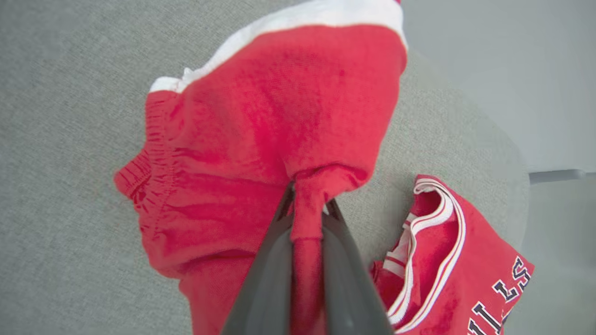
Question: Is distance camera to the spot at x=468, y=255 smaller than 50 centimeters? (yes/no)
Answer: yes

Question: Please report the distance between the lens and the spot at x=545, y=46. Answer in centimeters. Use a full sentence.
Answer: The spot at x=545, y=46 lies at roughly 41.2 centimeters from the camera.

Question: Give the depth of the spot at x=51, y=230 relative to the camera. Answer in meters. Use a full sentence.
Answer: From where the picture was taken, the spot at x=51, y=230 is about 0.148 meters away.

